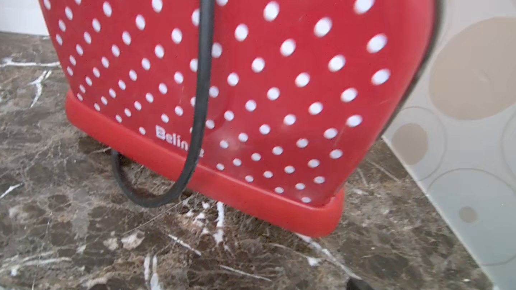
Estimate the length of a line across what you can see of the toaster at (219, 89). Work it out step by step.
Actual span ≈ 24.8 cm
Edges: (69, 89), (412, 89)
Apparent span = 412 − 69 = 343 px
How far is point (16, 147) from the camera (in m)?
0.224
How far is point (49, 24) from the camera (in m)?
0.175
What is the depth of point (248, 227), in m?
0.207
